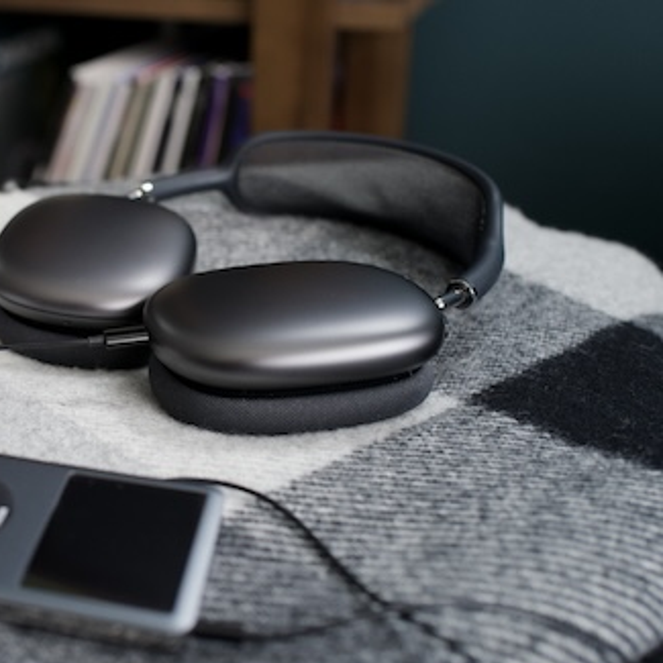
Operator: I need the actual distance from the over-ear headphone @ (258,309) to the black ear cushion @ (286,402), not the on-screen one. Measure in cm. Answer in JSON.
Robot: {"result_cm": 3.2}
Operator: Roughly how far is the headphone headband @ (366,194) from the spot at pixel (139,449) in the actual scene (cm)? Answer in JSON.
Robot: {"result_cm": 18.5}
Operator: So is the spot at pixel (623,533) further from the camera than 90 centimetres, would you say? Answer in JSON.
Robot: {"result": false}
Operator: Can you tell me whether the headphone headband or the over-ear headphone @ (258,309) is closer to the camera? Answer in JSON.
Robot: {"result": "over-ear headphone"}
Operator: Say the depth of the black ear cushion @ (286,402). Measure in cm. Answer in JSON.
Robot: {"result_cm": 56.5}
Operator: What distance is the spot at pixel (139,449) from the camera at (cm)? Answer in JSON.
Robot: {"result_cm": 57.1}
